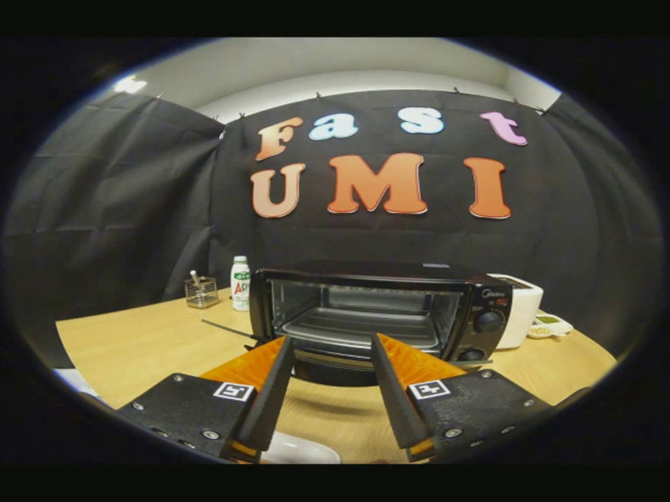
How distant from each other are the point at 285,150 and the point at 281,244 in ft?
1.647

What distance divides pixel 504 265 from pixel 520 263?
0.078 metres

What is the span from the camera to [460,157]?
0.685 meters

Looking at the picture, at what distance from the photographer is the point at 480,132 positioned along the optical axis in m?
0.659

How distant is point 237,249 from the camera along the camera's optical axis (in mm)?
1021

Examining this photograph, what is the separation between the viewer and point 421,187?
2.414 feet

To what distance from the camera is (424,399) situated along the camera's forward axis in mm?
60

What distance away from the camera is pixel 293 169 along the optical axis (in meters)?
0.909

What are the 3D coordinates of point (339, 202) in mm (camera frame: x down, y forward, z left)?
(-212, 840, -17)

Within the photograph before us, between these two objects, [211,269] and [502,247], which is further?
[211,269]

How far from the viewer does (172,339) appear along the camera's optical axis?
35.1 centimetres

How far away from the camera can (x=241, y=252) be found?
1.012 metres

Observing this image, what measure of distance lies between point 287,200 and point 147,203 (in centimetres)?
68.5

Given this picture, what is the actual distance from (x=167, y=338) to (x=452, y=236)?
895mm

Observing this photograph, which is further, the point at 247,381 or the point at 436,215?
the point at 436,215

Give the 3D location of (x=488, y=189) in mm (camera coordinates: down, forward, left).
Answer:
(-260, 652, -561)

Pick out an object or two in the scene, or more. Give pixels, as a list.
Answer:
- table (138,345)
